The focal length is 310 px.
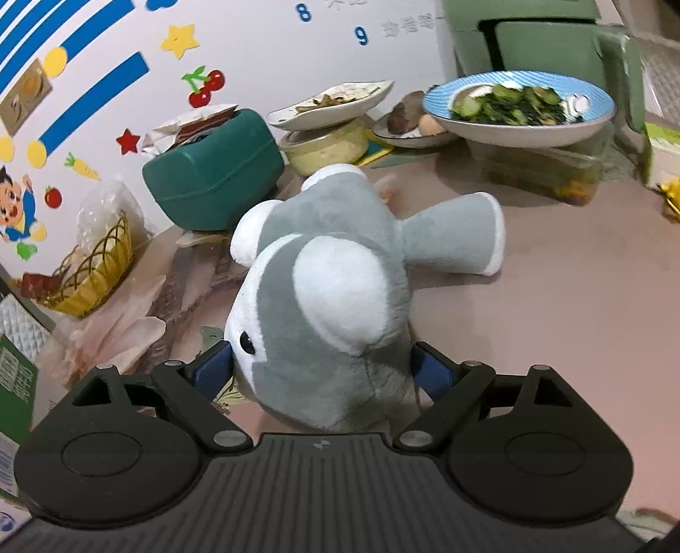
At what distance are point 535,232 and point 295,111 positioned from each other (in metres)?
0.401

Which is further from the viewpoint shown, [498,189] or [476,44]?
[476,44]

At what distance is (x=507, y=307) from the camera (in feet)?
0.631

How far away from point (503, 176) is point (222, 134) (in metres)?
0.328

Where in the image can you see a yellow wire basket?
(95,264)

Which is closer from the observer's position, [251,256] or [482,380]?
[482,380]

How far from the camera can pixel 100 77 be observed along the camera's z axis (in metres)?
0.365

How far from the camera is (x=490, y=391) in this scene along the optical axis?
0.261ft

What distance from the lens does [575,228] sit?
0.210m

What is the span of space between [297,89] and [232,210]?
0.274 meters

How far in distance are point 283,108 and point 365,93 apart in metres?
0.133

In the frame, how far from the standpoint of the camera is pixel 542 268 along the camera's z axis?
0.201 m

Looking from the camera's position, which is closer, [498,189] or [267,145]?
[498,189]

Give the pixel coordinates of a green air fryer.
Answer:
[549, 36]

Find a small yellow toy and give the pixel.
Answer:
[672, 191]

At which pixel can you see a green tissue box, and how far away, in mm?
(211, 169), 343 mm

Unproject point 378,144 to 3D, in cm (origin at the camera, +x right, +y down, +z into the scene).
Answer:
(5.9, -19.3, 43.9)

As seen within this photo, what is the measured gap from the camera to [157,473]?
0.042m

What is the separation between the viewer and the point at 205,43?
396 mm

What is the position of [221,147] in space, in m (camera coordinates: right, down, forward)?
(-0.145, -0.160, 0.349)

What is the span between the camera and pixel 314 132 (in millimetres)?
396
